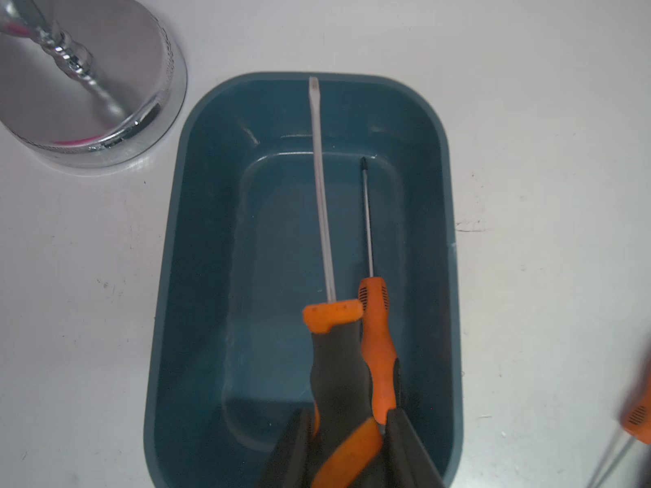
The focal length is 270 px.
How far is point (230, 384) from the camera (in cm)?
20.2
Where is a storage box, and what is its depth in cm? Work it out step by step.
Location: (175, 321)
Endpoints: (160, 281), (457, 278)
Span in pixels = sqrt((457 - 160)^2 + (281 - 278)^2) = 297 px
True span ≈ 17.0 cm
Distance = focal length * true span / span in pixels = 270 * 17.0 / 297 = 15.5 cm
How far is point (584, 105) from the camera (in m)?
0.256
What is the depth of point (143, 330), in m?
0.211
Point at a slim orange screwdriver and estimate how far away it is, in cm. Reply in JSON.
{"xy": [379, 338], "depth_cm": 18.3}
